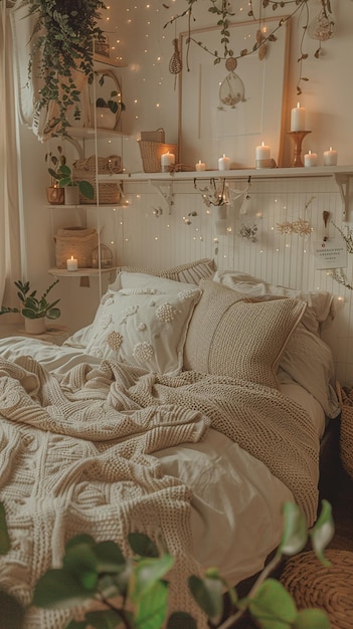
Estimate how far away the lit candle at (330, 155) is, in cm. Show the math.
Edge pixels: (330, 147), (330, 166)
True size ≈ 7.9 cm
Apparent size = 166 − 147 = 19 px
Focal length ≈ 590 px
Distance = focal length × true size / apparent size = 590 × 7.9 / 19 = 245.3 cm
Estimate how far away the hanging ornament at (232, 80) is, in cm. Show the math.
Edge pixels: (230, 56), (233, 108)
True size ≈ 23.6 cm
Apparent size = √((233 − 230)² + (108 − 56)²) = 52 px
Distance = focal length × true size / apparent size = 590 × 23.6 / 52 = 267.8 cm
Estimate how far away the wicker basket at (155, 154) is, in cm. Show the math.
Edge pixels: (140, 156), (177, 156)
True size ≈ 18.3 cm
Apparent size = 177 − 140 = 37 px
Distance = focal length × true size / apparent size = 590 × 18.3 / 37 = 291.8 cm
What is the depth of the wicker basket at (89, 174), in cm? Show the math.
Edge pixels: (93, 155), (93, 204)
True size ≈ 26.8 cm
Apparent size = 204 − 155 = 49 px
Distance = focal length × true size / apparent size = 590 × 26.8 / 49 = 322.7 cm
